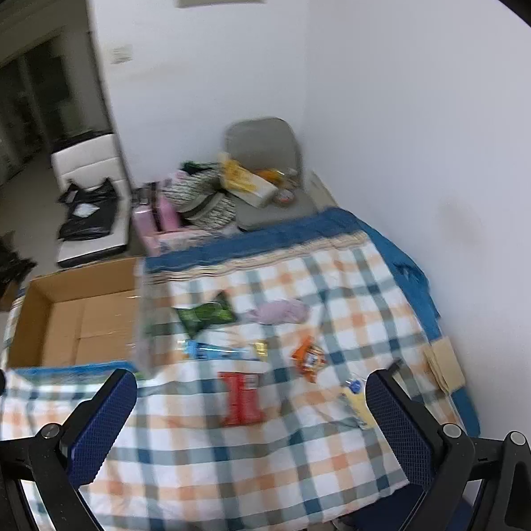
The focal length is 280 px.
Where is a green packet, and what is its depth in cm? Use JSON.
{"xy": [206, 315], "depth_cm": 58.1}
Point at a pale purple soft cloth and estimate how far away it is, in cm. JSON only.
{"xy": [280, 312], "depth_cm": 59.0}
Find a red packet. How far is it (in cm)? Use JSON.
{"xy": [242, 398], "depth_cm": 49.6}
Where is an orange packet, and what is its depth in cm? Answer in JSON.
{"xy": [309, 357], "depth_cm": 54.7}
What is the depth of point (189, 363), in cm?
55.1
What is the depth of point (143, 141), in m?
1.250
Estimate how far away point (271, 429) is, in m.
0.482
